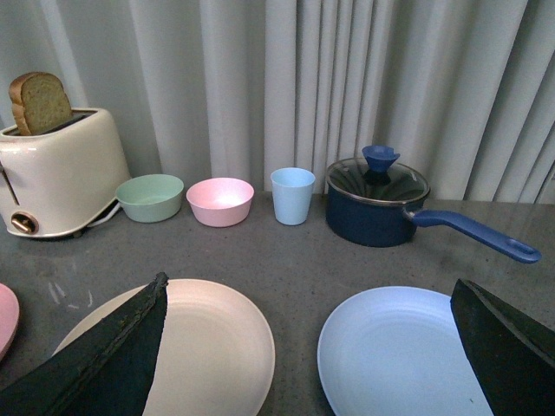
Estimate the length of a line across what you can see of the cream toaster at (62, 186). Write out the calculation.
Actual size ≈ 15.5 cm
Edge pixels: (47, 133), (75, 232)
Apparent size = √((75 − 47)² + (232 − 133)²) = 103 px
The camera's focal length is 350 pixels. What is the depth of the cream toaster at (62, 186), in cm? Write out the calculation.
Depth = focal length × actual size ÷ apparent size = 350 × 15.5 ÷ 103 = 52.7 cm
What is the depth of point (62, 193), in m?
0.51
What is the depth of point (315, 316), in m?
0.43
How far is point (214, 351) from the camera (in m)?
0.37
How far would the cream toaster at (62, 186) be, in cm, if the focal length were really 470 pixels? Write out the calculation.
Depth = focal length × actual size ÷ apparent size = 470 × 15.5 ÷ 103 = 70.7 cm
